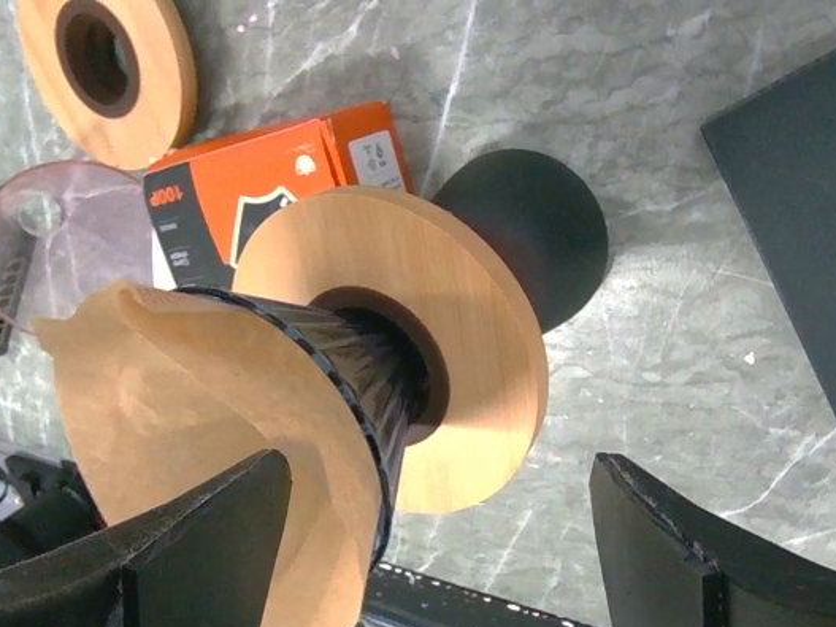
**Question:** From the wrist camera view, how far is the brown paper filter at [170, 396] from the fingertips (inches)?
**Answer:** Around 4 inches

